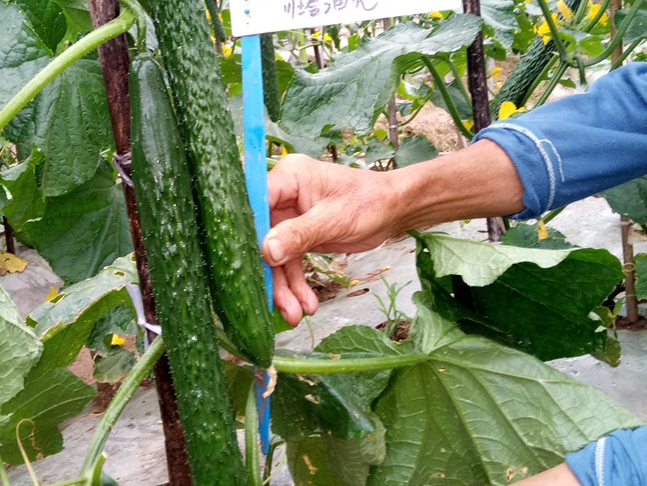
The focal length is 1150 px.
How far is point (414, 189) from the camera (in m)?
0.875
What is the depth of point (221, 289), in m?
0.656
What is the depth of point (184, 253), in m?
0.638
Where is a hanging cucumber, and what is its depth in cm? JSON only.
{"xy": [192, 80], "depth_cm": 64.8}
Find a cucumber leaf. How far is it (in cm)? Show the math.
Location: (478, 415)
Opposite edges: (383, 424), (633, 415)
Size in pixels = √((633 - 383)² + (424 - 415)²) = 250 px
True size ≈ 17.0 cm
Depth = focal length × true size / size in pixels = 1150 × 17.0 / 250 = 78.2 cm
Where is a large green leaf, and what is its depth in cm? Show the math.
Location: (522, 293)
Opposite edges: (419, 265), (608, 316)
Size in pixels = √((608 - 419)² + (316 - 265)²) = 196 px
True size ≈ 14.3 cm
Depth = focal length × true size / size in pixels = 1150 × 14.3 / 196 = 83.9 cm
